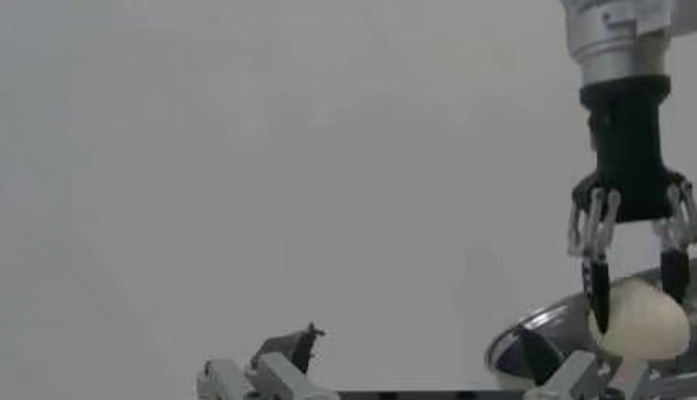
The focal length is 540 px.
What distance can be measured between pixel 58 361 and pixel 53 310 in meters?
0.056

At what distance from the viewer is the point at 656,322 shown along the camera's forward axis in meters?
0.370

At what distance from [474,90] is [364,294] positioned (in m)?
0.295

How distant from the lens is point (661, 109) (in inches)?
28.39

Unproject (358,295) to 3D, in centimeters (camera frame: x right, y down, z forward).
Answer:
(1.3, 11.5, 64.8)

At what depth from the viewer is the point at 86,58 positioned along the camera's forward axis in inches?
25.29

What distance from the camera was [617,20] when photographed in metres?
0.357

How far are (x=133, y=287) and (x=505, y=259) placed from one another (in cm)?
44.5

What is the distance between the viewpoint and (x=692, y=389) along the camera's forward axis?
22.4cm

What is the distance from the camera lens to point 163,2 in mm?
657

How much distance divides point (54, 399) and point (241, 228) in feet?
0.894

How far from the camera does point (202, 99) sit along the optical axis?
2.139ft

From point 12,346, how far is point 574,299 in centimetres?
59.0

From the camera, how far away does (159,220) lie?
634mm

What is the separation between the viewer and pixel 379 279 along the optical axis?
0.653 metres

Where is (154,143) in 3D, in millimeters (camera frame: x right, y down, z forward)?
(-222, -65, 642)

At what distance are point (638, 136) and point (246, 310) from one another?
45.2 centimetres

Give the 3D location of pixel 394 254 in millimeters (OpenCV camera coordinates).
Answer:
(57, 67, 658)

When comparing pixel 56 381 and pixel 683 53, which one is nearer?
pixel 56 381
